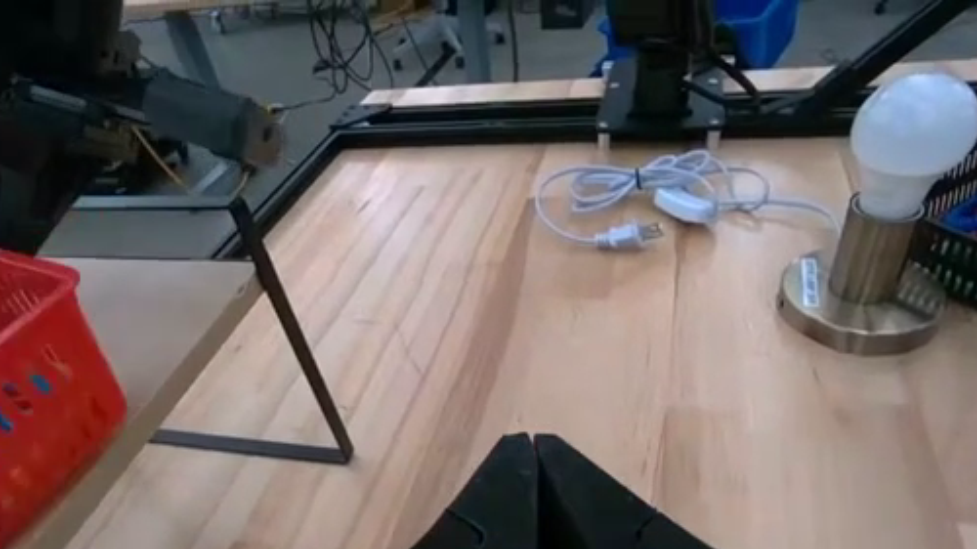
If one sentence says the white bulb at pixel (921, 118) is not left of centre and another says the white bulb at pixel (921, 118) is not right of centre, which sentence is correct, the second or the first?
A) the first
B) the second
-> A)
After a left-right mirror of this image, would the part of the black basket at pixel (976, 270) sit in the left or right half?
A) right
B) left
-> B)
If the black basket at pixel (976, 270) were pushed to the right in the image, would it end up nearer the photo's centre?
A) yes
B) no
-> B)
